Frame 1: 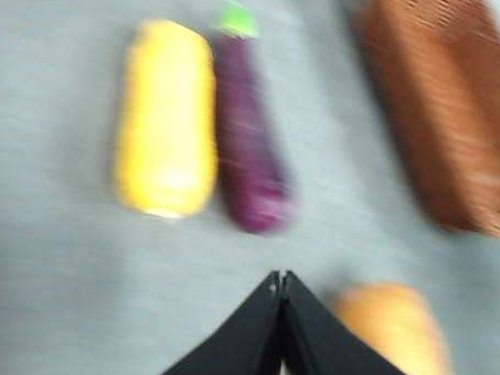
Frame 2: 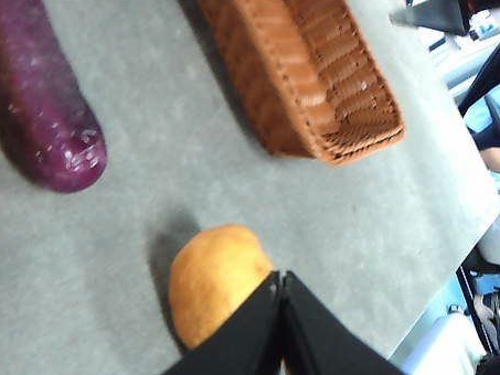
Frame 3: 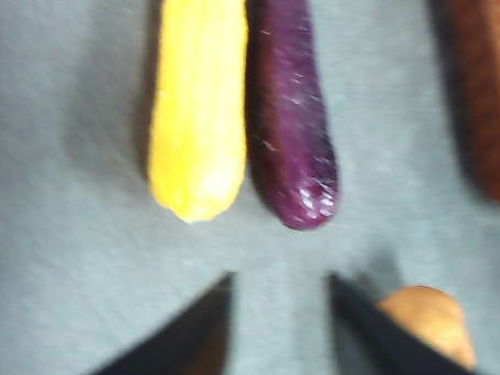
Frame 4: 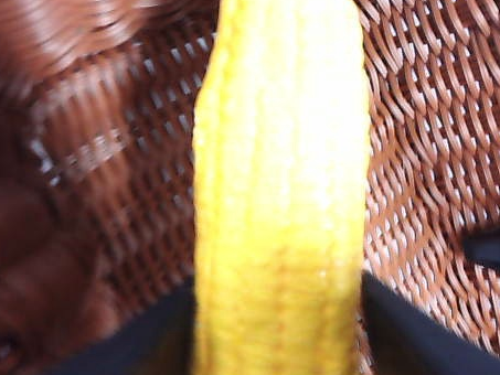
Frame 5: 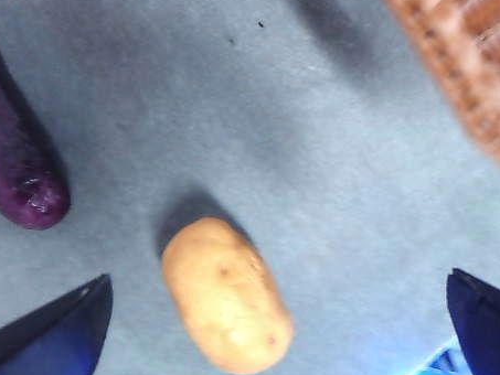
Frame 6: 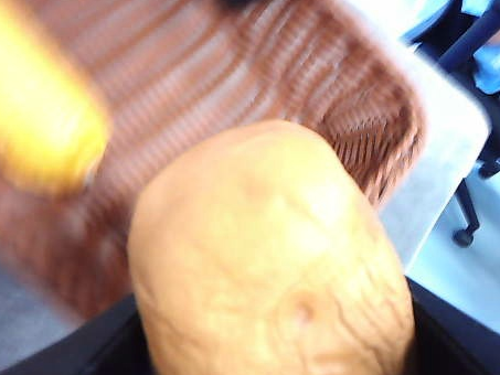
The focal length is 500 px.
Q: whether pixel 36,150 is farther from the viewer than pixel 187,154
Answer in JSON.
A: {"answer": true}
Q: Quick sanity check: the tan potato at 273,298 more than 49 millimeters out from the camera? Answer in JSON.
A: {"answer": true}
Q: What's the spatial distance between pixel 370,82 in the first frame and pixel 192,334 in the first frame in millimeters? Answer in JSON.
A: {"answer_mm": 286}
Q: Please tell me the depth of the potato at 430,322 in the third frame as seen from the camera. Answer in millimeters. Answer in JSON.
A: {"answer_mm": 250}
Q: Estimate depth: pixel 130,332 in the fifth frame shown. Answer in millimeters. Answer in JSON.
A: {"answer_mm": 305}
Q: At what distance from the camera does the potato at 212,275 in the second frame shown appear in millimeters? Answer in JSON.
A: {"answer_mm": 259}
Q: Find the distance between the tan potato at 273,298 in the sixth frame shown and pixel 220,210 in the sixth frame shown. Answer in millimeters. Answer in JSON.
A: {"answer_mm": 22}
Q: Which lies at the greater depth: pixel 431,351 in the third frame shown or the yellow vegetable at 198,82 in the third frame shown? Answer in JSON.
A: {"answer": "yellow vegetable at 198,82 in the third frame shown"}
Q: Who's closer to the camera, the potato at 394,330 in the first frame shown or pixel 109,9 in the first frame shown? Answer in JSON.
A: {"answer": "potato at 394,330 in the first frame shown"}
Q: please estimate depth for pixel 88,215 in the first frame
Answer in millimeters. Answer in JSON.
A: {"answer_mm": 258}
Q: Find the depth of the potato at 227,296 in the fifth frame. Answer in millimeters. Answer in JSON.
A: {"answer_mm": 262}
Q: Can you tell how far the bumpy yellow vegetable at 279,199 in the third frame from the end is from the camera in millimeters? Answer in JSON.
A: {"answer_mm": 120}
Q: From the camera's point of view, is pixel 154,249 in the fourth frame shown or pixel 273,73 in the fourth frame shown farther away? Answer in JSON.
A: {"answer": "pixel 154,249 in the fourth frame shown"}
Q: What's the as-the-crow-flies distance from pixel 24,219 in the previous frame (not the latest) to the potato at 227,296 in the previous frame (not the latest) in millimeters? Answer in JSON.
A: {"answer_mm": 116}
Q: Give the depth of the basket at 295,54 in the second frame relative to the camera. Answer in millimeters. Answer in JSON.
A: {"answer_mm": 480}
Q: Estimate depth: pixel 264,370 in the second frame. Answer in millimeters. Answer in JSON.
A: {"answer_mm": 98}
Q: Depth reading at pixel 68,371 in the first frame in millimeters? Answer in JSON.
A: {"answer_mm": 220}
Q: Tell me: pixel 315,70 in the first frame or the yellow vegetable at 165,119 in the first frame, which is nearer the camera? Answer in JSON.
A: {"answer": "yellow vegetable at 165,119 in the first frame"}
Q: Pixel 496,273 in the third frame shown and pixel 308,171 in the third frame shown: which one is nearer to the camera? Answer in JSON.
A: {"answer": "pixel 308,171 in the third frame shown"}
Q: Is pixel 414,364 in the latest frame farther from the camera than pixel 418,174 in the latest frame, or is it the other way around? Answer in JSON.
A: {"answer": "pixel 418,174 in the latest frame"}
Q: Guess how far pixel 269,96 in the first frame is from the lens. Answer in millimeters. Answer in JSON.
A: {"answer_mm": 370}
